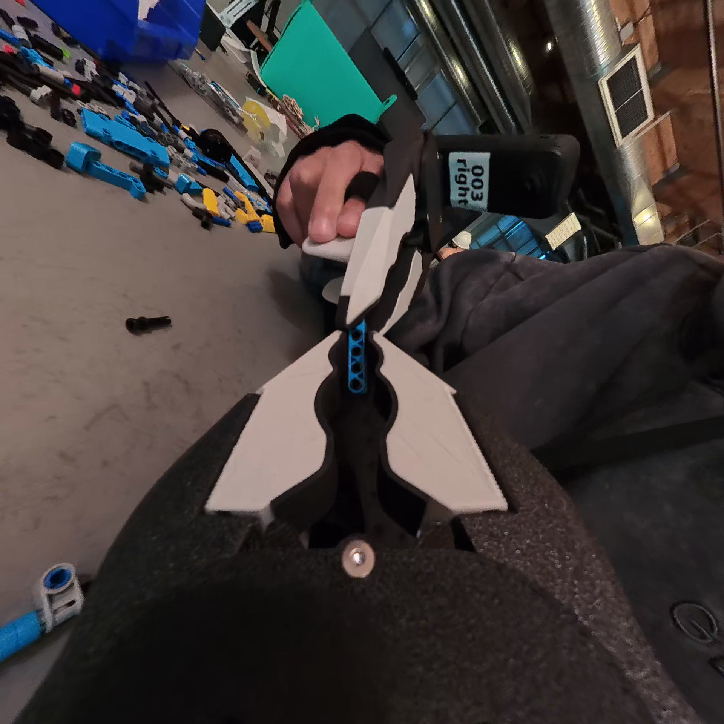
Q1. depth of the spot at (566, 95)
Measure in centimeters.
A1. 392.8 cm or so.

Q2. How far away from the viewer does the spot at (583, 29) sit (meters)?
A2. The depth is 2.565 m.

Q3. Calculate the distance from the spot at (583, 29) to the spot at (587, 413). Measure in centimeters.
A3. Estimated: 403.1 cm.

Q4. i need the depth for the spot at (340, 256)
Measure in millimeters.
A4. Depth: 162 mm.

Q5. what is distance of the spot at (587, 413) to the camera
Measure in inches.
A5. Looks like 10.1 in.

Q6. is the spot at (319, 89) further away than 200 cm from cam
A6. No.

